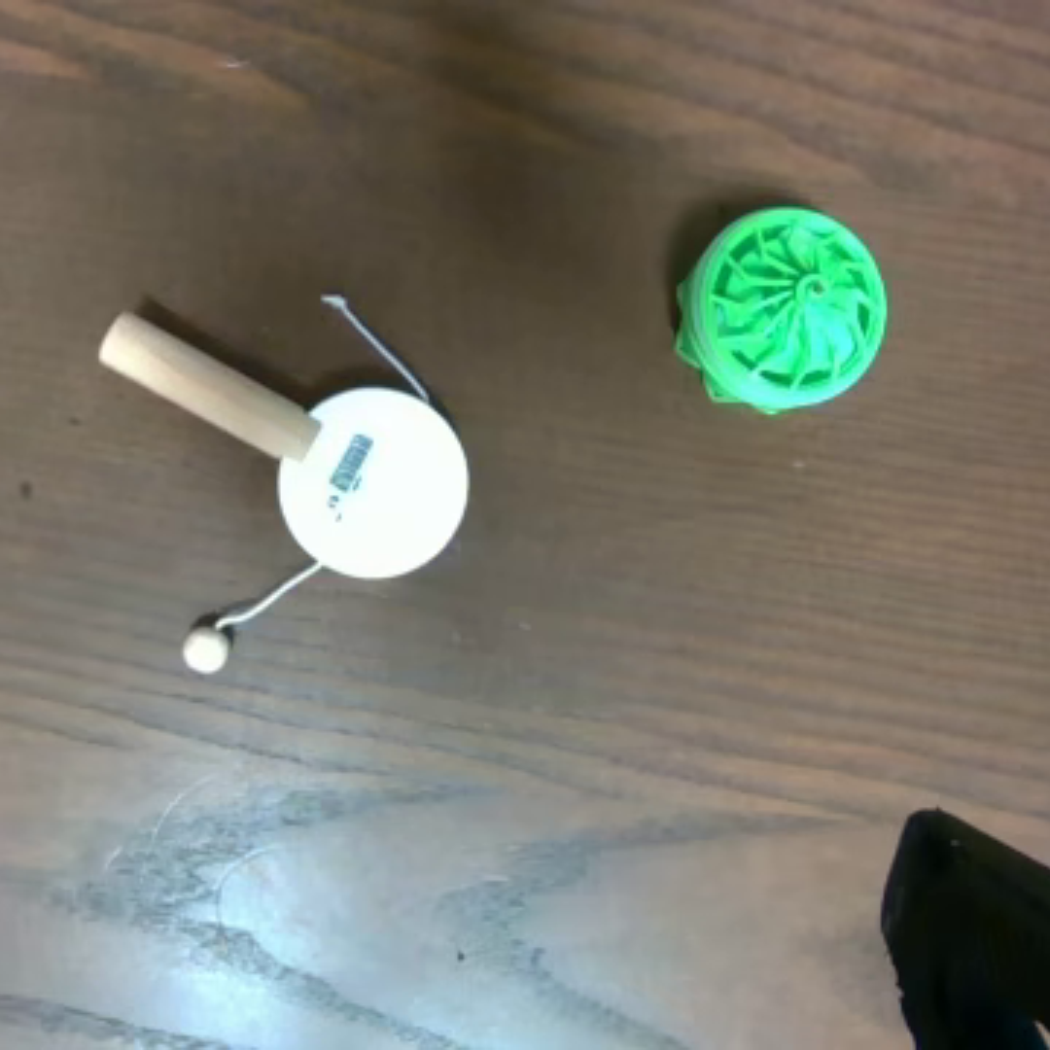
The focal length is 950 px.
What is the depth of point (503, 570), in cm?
26.2
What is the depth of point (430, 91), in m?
0.264
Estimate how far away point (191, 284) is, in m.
0.259
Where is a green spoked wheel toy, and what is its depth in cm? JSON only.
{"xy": [780, 293], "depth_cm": 24.0}
